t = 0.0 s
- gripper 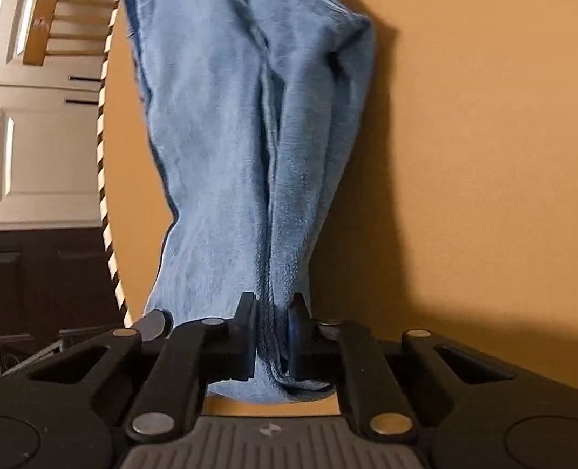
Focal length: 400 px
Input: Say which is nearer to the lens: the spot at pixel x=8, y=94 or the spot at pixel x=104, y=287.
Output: The spot at pixel x=8, y=94
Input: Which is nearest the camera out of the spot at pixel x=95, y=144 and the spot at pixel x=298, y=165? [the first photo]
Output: The spot at pixel x=298, y=165
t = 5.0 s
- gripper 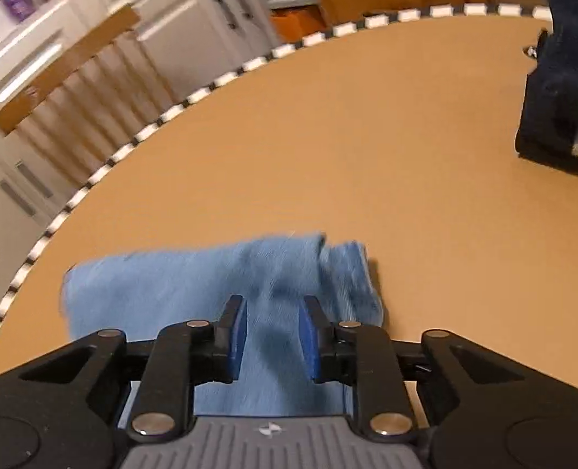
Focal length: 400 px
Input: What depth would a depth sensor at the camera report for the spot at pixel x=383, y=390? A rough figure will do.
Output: 7 centimeters
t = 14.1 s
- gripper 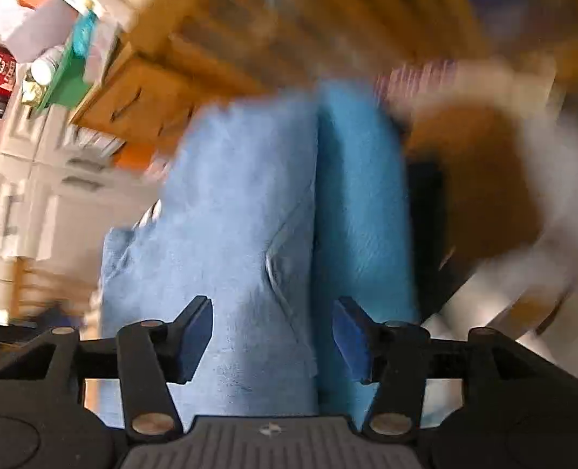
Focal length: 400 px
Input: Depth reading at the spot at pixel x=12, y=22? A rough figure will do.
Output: 99 centimeters
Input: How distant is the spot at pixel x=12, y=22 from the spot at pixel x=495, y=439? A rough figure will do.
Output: 156 centimeters
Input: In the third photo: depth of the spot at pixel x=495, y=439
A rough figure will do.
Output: 5 centimeters
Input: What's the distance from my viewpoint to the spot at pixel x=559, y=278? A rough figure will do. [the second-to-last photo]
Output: 20 centimeters
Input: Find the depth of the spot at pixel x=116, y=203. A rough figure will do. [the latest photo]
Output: 136 centimeters
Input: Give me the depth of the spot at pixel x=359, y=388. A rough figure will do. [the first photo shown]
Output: 7 centimeters
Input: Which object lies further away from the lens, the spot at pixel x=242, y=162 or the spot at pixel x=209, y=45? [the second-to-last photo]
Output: The spot at pixel x=209, y=45
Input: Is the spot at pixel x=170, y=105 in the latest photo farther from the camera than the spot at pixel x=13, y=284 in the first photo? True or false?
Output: False
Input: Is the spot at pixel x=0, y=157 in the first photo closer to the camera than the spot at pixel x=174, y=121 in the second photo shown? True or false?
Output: False
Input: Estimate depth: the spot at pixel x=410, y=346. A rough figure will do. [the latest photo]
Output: 9 centimeters
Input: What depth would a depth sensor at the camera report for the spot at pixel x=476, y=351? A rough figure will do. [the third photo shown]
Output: 8 centimeters
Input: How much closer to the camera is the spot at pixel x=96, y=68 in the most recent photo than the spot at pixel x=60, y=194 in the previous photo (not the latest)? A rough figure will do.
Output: 27 centimeters
